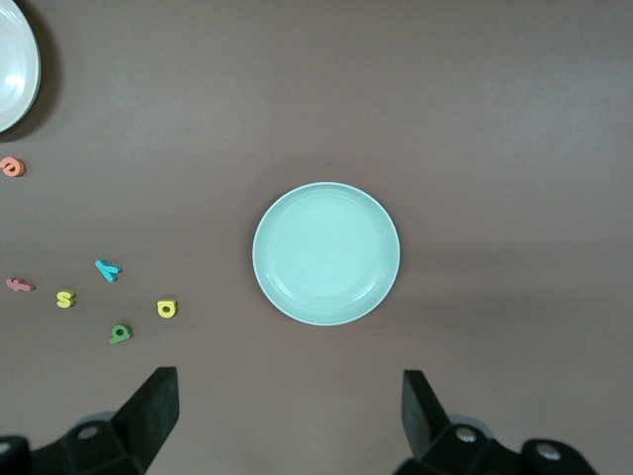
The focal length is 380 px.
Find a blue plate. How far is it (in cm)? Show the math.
Pixel: (326, 246)
Endpoints: (252, 253), (399, 253)
Size in the image = 399 - 252 = 147 px
True size ≈ 19.7 cm
Distance from the camera = focal length · true size / size in the image = 380 · 19.7 / 147 = 50.9 cm
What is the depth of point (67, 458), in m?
0.10
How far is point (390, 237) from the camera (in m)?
0.52
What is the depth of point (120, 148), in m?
0.52
